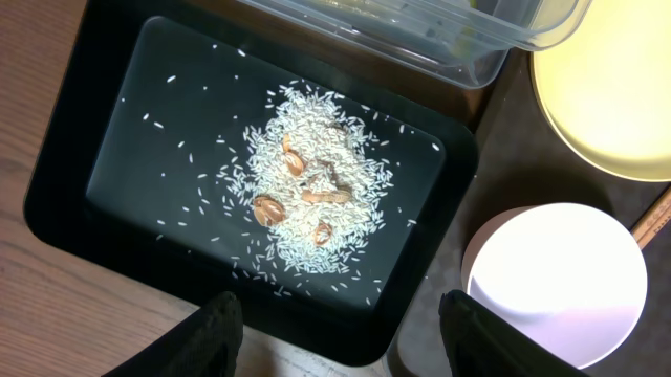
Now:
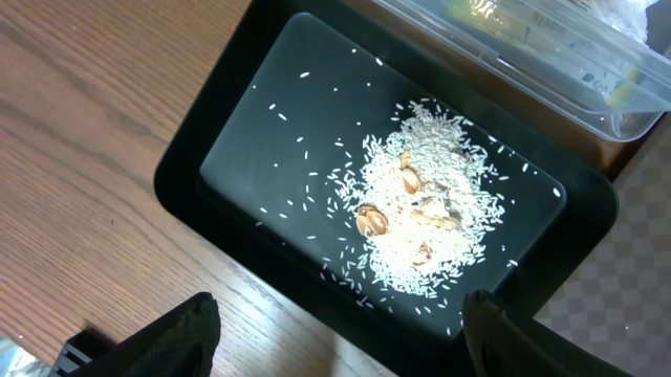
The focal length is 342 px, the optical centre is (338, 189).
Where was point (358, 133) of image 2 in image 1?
[236, 127]
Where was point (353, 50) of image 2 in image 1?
[214, 46]
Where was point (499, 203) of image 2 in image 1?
[386, 168]
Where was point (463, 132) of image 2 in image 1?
[337, 106]
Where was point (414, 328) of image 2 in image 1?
[335, 305]
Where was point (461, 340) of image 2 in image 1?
[382, 308]
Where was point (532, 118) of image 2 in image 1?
[397, 81]
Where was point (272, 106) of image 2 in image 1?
[145, 116]
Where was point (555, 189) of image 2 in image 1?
[433, 143]
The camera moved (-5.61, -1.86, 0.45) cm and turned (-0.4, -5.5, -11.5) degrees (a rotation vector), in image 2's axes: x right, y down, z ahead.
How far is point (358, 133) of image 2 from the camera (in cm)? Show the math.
Match in image 1: (236, 127)
Lens distortion: small
With the camera's turn undone = (236, 127) rotated by (0.4, 5.5, 11.5) degrees = (285, 110)
Disparity in x = 285 - 358 = -73 px
Pixels from centre = 285 - 338 = -53 px
Depth = (focal length · move right - pixels from centre · move ahead) / disparity = (342 · (-5.61) - (-53) · 0.45) / (-73) = (-1918.62 - (-23.85)) / (-73) = -1894.77 / (-73) = 26.0 cm
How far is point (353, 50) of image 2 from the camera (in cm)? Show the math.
Match in image 1: (214, 46)
Lens distortion: small
With the camera's turn undone = (214, 46) rotated by (0.4, 5.5, 11.5) degrees = (280, 29)
Disparity in x = 280 - 353 = -73 px
Pixels from centre = 280 - 338 = -58 px
Depth = (focal length · move right - pixels from centre · move ahead) / disparity = (342 · (-5.61) - (-58) · 0.45) / (-73) = (-1918.62 - (-26.1)) / (-73) = -1892.52 / (-73) = 25.9 cm
